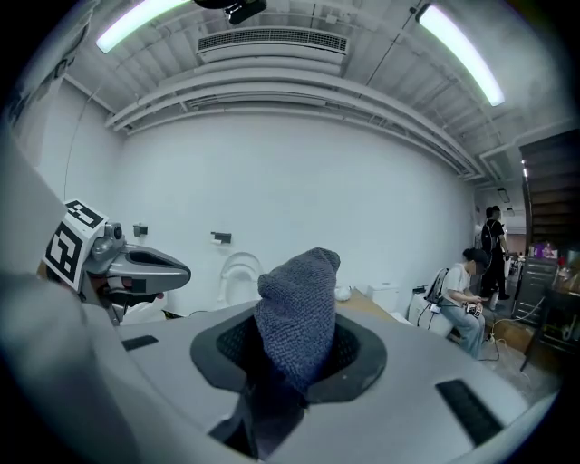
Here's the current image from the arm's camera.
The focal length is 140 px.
- What distance is point (x=286, y=172) from the camera at (feet)?
- The estimated depth of point (x=286, y=172) from the camera is 4.0 ft.
- Please tell me the depth of point (x=269, y=133) as seen from the camera. Measure in feet.
- The camera is separated from point (x=269, y=133) by 4.0 ft.
- Give the depth of point (x=268, y=138) relative to the camera. Measure in feet.
- The distance from the camera to point (x=268, y=138) comes out to 4.0 ft.
- Measure point (x=335, y=147) to point (x=306, y=158), straight line. Measure in feet.
- Measured in 3D, the distance from point (x=335, y=147) to point (x=306, y=158) is 1.2 ft.
- Please report the distance between the lens and point (x=349, y=262). Measure in feet.
- Looking through the camera, point (x=349, y=262) is about 4.2 ft away.
- What is the distance between the camera and point (x=335, y=147) (feet)?
- The image puts point (x=335, y=147) at a depth of 4.1 ft.
